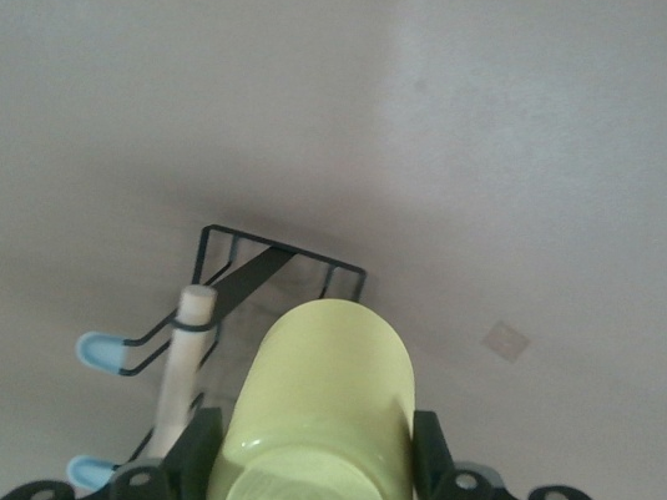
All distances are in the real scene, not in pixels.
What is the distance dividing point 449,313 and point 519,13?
217 mm

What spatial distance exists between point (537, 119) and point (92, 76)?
333 mm

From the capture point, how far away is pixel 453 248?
357mm

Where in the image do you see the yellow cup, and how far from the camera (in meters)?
(316, 430), 0.120 meters

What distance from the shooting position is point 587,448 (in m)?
0.367

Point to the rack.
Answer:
(278, 268)

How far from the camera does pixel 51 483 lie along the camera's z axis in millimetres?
112

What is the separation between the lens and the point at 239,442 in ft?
0.413

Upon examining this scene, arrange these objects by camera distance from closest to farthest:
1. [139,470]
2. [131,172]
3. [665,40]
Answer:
1. [139,470]
2. [665,40]
3. [131,172]

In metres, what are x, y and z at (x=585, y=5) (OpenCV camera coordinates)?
(0.167, -0.162, 0.313)

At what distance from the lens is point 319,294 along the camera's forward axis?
1.247 ft

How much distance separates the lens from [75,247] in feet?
1.334

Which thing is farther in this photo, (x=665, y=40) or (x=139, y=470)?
(x=665, y=40)

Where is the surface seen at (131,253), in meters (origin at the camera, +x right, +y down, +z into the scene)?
(-0.165, 0.003, 0.400)

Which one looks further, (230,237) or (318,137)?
(230,237)

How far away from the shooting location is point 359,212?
1.192ft

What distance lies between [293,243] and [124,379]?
19.7cm

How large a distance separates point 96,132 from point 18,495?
1.100ft

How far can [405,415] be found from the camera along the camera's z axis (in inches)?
5.71
